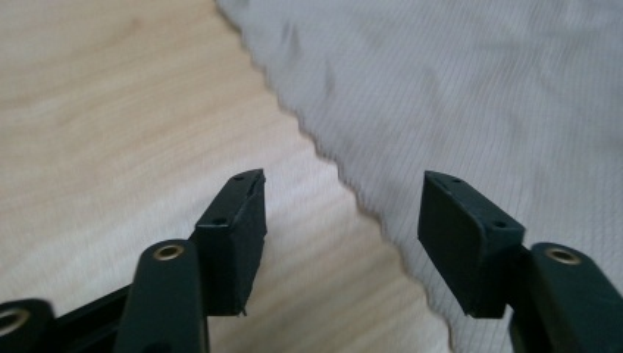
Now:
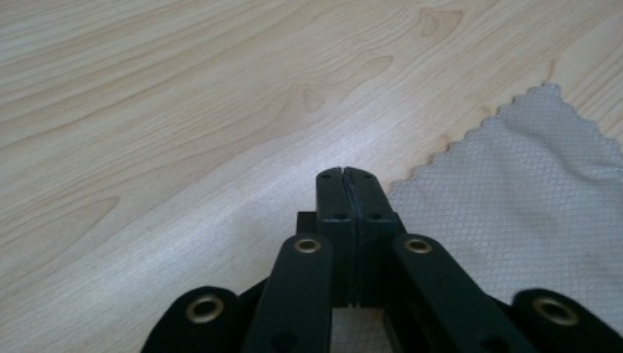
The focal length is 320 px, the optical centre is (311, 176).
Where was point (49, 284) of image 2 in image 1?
out of view
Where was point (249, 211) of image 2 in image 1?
out of view
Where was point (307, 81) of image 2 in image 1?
out of view
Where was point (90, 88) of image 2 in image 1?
out of view
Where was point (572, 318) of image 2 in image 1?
on the gripper
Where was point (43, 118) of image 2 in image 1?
out of view
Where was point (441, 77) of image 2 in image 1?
out of view
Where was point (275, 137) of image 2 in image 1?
out of view
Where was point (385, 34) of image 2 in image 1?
out of view
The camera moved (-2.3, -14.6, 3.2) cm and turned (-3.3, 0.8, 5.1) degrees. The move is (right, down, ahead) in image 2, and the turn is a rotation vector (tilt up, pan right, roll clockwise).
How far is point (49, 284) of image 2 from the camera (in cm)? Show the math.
Match in image 1: out of view, so can't triangulate
Depth: about 12.5 cm
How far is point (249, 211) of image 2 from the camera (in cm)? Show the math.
Match in image 1: out of view, so can't triangulate
Depth: about 14.4 cm
